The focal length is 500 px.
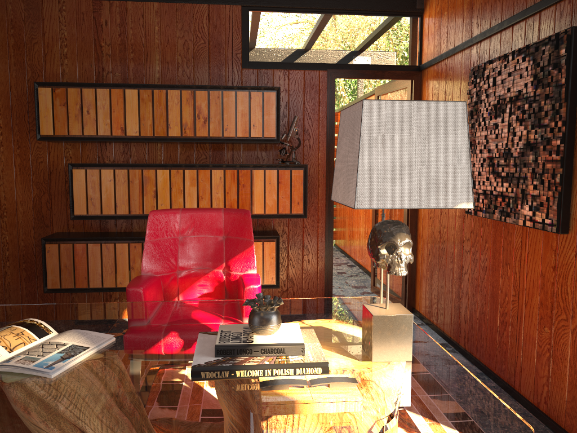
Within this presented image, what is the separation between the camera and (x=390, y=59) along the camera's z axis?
3.88 metres

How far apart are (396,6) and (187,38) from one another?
1600 mm

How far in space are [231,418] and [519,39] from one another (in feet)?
7.76

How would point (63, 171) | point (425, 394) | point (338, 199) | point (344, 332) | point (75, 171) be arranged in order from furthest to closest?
point (63, 171) → point (75, 171) → point (344, 332) → point (338, 199) → point (425, 394)

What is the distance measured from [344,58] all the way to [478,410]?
316 centimetres

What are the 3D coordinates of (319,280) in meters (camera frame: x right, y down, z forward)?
(0.25, 0.51, 3.99)

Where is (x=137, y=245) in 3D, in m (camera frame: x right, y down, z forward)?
(-1.06, 0.20, 3.50)

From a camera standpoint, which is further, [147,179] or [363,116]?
[147,179]

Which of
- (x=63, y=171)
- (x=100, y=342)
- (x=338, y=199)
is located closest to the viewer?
(x=338, y=199)

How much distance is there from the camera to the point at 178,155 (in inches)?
149

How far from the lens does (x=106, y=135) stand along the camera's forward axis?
343cm

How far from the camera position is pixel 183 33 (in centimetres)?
369

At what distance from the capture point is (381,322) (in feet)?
4.71

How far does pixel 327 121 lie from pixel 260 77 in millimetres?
605

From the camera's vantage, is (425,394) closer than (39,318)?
Yes

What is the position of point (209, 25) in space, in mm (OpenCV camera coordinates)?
(-587, -1418, 3703)

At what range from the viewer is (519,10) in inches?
100

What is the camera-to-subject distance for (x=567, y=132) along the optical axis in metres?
2.11

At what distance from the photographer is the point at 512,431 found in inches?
42.3

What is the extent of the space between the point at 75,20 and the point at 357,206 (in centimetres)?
322

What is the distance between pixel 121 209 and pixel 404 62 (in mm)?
2404

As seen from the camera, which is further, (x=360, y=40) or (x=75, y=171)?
(x=360, y=40)

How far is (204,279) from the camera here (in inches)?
111
